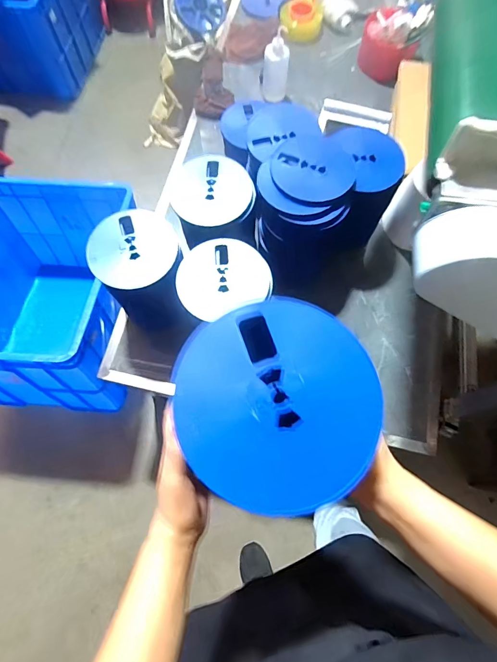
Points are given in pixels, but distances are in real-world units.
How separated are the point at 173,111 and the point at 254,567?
1697 mm

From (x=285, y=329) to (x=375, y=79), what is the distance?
1218mm

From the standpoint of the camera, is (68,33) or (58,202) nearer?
(58,202)

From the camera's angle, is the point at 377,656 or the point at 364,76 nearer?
the point at 377,656

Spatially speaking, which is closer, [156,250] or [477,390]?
[156,250]

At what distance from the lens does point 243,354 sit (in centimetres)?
32.5

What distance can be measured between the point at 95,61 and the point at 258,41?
1.015 meters

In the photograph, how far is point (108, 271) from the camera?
2.388 feet

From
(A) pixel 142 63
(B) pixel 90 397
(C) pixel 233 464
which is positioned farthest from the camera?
(A) pixel 142 63

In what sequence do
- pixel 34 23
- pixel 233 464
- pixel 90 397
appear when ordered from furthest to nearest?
pixel 34 23 > pixel 90 397 > pixel 233 464

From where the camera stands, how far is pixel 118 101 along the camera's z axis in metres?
1.785

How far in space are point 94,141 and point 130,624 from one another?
6.433 feet

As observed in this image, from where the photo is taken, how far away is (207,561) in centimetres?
113.8

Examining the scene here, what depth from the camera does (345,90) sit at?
3.977 ft

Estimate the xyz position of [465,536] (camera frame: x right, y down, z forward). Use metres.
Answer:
(0.197, 0.187, 0.345)

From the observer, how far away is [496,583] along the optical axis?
32.3cm

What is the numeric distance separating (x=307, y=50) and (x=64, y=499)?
1660 mm

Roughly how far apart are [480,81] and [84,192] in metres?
1.366

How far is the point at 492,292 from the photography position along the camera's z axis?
491 millimetres

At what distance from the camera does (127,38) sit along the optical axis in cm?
185.4

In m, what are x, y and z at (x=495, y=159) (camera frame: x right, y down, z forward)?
(0.217, -0.151, 0.333)

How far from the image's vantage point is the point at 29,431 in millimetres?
1320

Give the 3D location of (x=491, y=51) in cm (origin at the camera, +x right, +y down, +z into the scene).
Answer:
(77.9, -89.6, 121.9)
